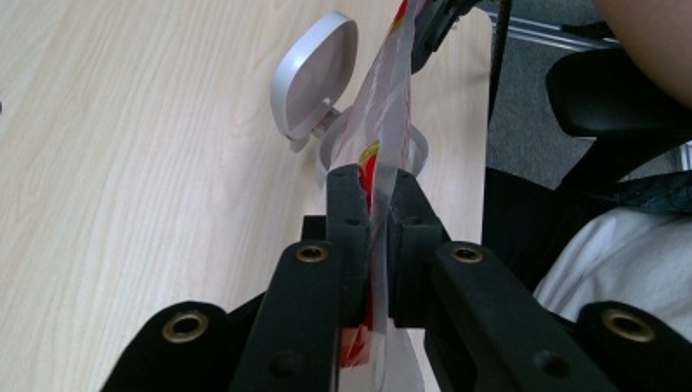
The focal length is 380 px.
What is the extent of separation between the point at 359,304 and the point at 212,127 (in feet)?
1.109

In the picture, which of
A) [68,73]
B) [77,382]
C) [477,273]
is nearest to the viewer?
[477,273]

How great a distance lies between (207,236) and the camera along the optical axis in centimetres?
34.6

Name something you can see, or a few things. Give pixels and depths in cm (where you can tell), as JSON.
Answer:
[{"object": "pouch", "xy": [391, 101]}, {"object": "lid", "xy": [316, 73], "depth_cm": 22.3}]

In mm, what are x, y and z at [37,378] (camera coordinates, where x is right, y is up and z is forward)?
(-251, -149, 300)

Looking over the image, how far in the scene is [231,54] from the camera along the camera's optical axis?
16.06 inches

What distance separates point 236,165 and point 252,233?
71 millimetres

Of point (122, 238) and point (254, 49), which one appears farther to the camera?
point (254, 49)

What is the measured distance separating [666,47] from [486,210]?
0.222 metres

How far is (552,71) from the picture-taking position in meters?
0.372

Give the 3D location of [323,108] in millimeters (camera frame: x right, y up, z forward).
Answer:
(-16, 62, 265)

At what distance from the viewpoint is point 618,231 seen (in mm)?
393

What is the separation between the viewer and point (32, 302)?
31.7cm

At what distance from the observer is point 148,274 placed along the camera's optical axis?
1.087 feet

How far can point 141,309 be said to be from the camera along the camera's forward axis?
12.69 inches

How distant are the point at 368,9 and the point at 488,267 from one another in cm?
43.8

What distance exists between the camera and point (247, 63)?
406 mm

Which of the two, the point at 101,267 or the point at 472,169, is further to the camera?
the point at 472,169
